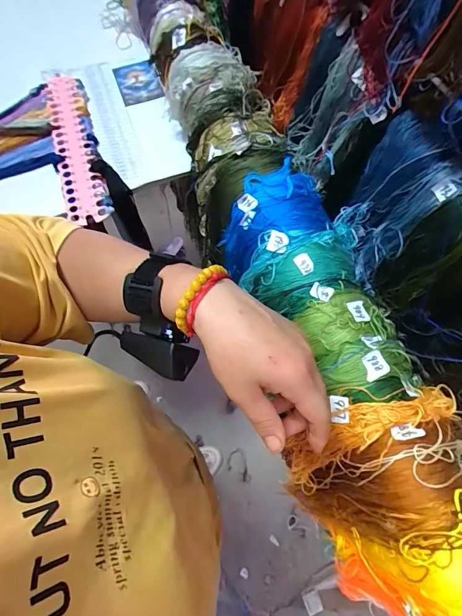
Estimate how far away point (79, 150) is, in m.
0.540
